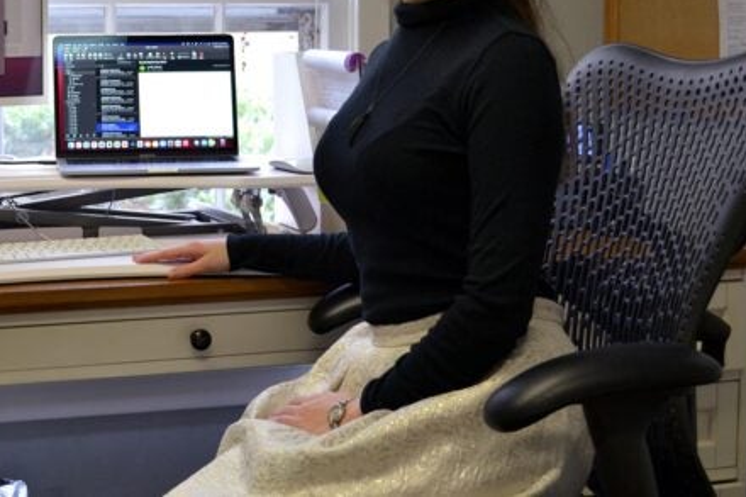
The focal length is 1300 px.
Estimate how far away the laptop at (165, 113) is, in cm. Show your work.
Edge pixels: (53, 104), (238, 104)
Real size ~ 33.1 cm
Size in the image = 238 - 53 = 185 px
Distance = focal length * real size / size in the image = 1300 * 33.1 / 185 = 232.6 cm
